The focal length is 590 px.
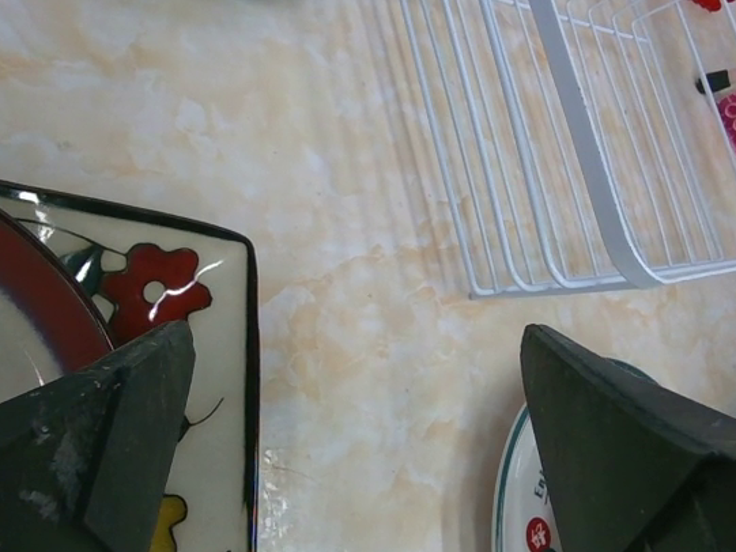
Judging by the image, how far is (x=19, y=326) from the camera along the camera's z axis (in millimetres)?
184

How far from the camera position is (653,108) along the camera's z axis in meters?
0.521

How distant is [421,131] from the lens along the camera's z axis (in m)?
0.347

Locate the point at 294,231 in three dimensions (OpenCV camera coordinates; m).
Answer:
(-0.035, -0.021, 0.279)

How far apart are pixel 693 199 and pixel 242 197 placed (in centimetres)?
41.3

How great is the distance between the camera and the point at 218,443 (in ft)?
0.710

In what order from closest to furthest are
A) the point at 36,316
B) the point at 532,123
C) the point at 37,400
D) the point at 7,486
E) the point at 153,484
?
1. the point at 7,486
2. the point at 37,400
3. the point at 153,484
4. the point at 36,316
5. the point at 532,123

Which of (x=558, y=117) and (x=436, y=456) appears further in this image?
(x=558, y=117)

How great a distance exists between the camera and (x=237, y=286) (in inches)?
9.26

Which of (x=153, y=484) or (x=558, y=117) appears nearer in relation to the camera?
(x=153, y=484)

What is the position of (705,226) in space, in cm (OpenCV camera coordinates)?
(29.1, -4.3, 51.2)

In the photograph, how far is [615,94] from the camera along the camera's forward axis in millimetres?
488

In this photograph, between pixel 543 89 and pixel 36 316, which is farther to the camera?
pixel 543 89

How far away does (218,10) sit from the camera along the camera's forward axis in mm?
289

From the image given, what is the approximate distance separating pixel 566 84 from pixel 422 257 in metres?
0.119

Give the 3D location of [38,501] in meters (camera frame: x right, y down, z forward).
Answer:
(-0.044, 0.030, 0.078)

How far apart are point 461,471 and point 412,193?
0.149 m

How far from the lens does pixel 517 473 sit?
301 mm

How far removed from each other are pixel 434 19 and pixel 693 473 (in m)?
0.363

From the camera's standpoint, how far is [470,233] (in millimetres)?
346

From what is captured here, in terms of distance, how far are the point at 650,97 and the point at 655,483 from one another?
52.4cm

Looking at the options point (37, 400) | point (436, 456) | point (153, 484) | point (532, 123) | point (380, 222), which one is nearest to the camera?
point (37, 400)

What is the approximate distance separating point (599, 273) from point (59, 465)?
38.1cm
